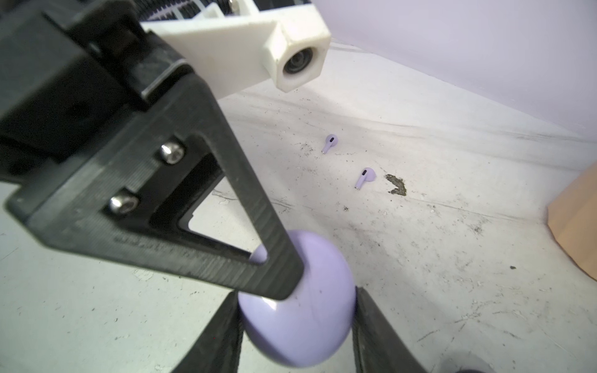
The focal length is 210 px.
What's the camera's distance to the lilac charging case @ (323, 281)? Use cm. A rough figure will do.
8 cm
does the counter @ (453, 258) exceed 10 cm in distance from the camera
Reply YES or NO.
YES
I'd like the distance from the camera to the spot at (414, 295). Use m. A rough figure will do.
0.19 m
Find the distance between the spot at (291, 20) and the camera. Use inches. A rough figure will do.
4 in
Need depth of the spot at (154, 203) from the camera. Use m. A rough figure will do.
0.08 m
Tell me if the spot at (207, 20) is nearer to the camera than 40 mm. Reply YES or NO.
NO
